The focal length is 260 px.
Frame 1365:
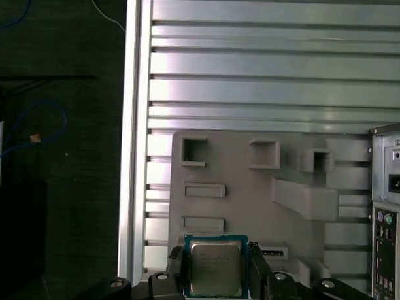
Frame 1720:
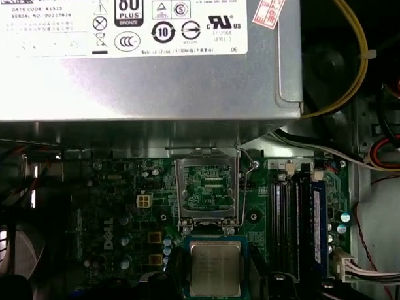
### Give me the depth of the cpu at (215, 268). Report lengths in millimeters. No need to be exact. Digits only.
148

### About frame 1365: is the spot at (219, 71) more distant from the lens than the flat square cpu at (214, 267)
yes

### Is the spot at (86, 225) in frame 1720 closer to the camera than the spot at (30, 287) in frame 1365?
yes

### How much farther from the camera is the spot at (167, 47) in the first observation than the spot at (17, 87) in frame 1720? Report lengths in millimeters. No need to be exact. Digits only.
303

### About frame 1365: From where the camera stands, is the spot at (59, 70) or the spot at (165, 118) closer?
spot at (165, 118)

